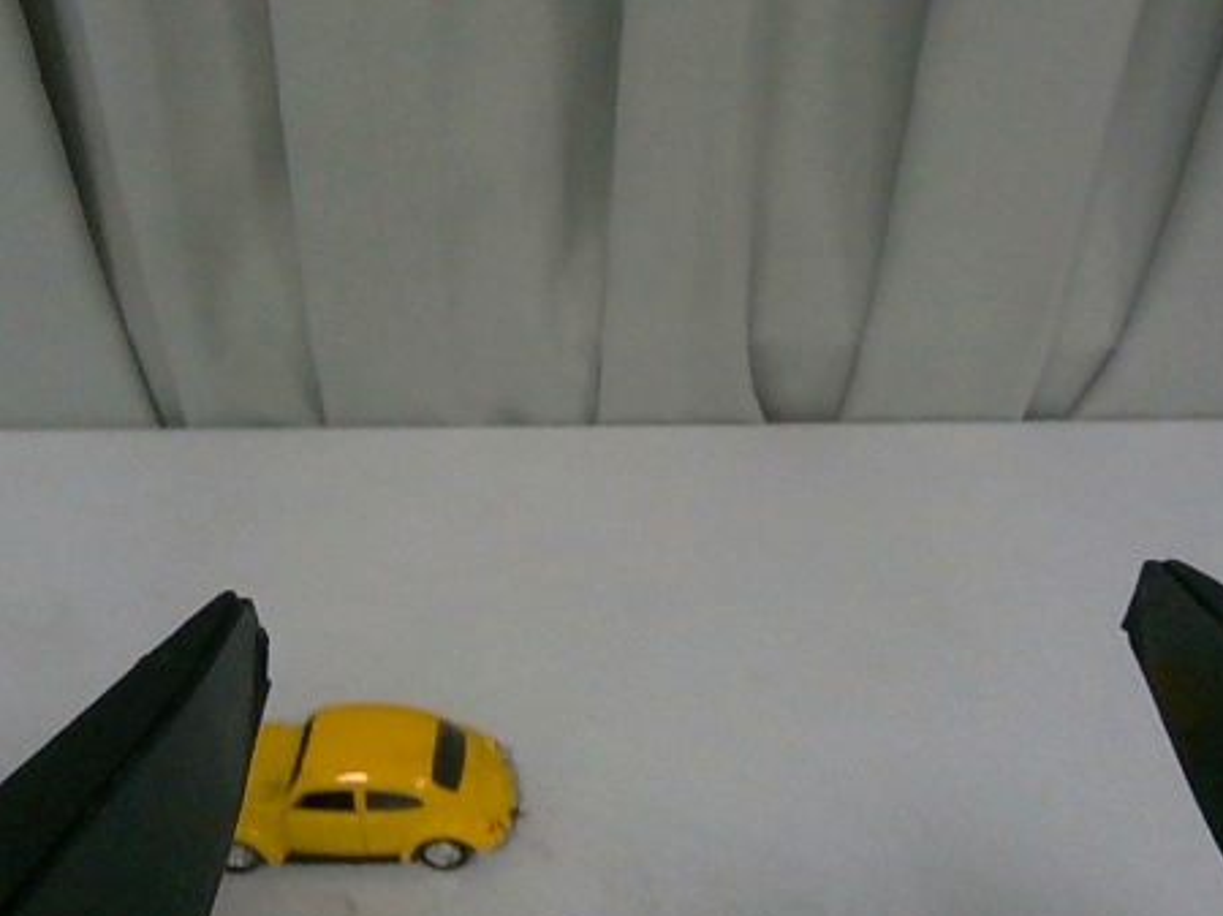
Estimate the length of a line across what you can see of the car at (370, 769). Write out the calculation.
Physical span ≈ 4.8 cm
Edge pixels: (370, 704), (372, 859)
Span in the image = sqrt((372 - 370)^2 + (859 - 704)^2) = 155 px
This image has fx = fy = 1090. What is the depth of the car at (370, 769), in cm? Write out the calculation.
Depth = focal length * physical span / span in the image = 1090 * 4.8 / 155 = 33.8 cm
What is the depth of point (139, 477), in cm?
53.7
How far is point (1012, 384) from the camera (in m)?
0.536
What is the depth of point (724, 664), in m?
0.430
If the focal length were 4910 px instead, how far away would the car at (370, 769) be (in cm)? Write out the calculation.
Depth = focal length * physical span / span in the image = 4910 * 4.8 / 155 = 152.1 cm
